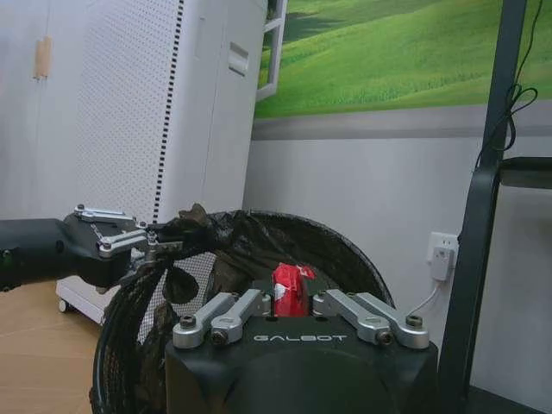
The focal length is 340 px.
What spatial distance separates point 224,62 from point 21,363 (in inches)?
35.90

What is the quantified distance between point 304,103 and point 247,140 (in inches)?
12.53

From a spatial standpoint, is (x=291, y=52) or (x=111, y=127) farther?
(x=291, y=52)

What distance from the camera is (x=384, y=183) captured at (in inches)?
39.42

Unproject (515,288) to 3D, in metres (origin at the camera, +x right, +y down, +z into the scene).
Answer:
(0.575, 0.186, 0.788)

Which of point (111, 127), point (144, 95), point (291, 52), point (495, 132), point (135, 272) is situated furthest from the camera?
point (291, 52)

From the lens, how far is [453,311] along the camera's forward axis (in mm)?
601

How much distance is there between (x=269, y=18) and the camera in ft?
4.265

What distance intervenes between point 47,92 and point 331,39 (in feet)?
3.809

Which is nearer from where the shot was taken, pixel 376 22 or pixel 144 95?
pixel 144 95

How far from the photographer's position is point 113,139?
0.955m

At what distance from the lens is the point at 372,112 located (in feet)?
3.385

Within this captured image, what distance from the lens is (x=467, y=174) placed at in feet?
2.833

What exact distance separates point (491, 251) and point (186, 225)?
2.630 feet

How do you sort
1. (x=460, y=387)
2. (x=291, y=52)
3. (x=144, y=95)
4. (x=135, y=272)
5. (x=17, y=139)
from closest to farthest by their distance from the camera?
(x=135, y=272) → (x=460, y=387) → (x=144, y=95) → (x=291, y=52) → (x=17, y=139)

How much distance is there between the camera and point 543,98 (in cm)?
77.4

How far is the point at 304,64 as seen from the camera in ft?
3.919

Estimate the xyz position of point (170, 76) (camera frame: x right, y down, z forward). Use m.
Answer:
(-0.242, -0.319, 0.803)

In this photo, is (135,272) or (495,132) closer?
(135,272)

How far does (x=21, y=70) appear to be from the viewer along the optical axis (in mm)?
1612

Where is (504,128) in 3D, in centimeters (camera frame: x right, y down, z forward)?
(49.1, -17.0, 70.3)

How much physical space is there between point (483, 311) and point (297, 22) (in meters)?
1.105

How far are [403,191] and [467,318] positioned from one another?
449 millimetres
